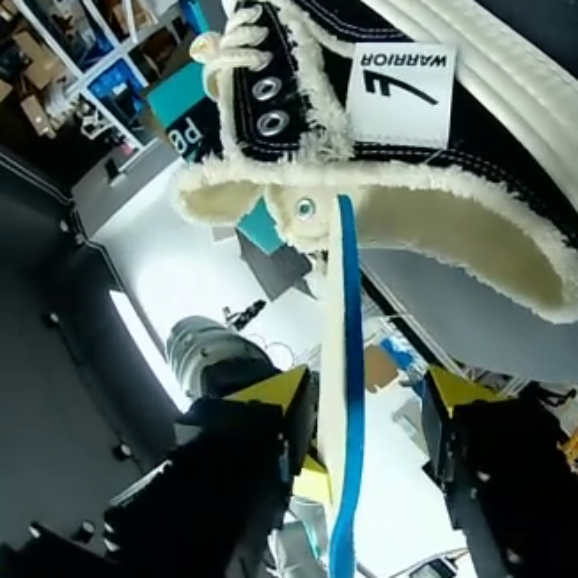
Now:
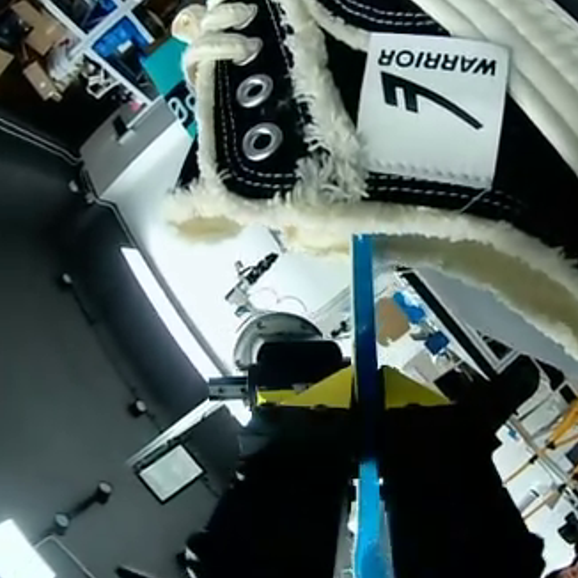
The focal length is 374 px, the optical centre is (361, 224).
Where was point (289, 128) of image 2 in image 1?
[295, 113]
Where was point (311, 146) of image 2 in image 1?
[311, 124]
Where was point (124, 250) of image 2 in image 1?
[112, 294]
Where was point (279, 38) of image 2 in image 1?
[286, 50]
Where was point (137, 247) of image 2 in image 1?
[125, 290]
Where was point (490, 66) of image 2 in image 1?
[441, 60]
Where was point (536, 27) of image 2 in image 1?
[480, 35]
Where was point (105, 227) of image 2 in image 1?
[94, 270]
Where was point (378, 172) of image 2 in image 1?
[361, 141]
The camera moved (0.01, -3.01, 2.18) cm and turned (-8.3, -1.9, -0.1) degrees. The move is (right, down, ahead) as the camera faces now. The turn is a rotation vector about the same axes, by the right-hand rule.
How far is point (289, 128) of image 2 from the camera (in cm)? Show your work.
In image 1: (295, 113)
Lens distortion: small
With the camera's turn undone = (295, 113) rotated by (8.3, 1.9, 0.1) degrees = (305, 52)
Shift in y = 52 - 128 = -76 px
Pixels from centre = 52 - 224 = -172 px
Depth = (focal length * move down - pixels from centre * move ahead) / shift = (374 * (-3.01) - (-172) * 2.18) / (-76) = (-1125.74 - (-374.96)) / (-76) = -750.78 / (-76) = 9.9 cm
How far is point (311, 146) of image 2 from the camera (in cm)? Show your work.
In image 1: (311, 124)
Lens distortion: small
With the camera's turn undone = (311, 124) rotated by (8.3, 1.9, 0.1) degrees = (322, 64)
Shift in y = 64 - 146 = -82 px
Pixels from centre = 64 - 224 = -160 px
Depth = (focal length * move down - pixels from centre * move ahead) / shift = (374 * (-3.01) - (-160) * 2.18) / (-82) = (-1125.74 - (-348.8)) / (-82) = -776.94 / (-82) = 9.5 cm
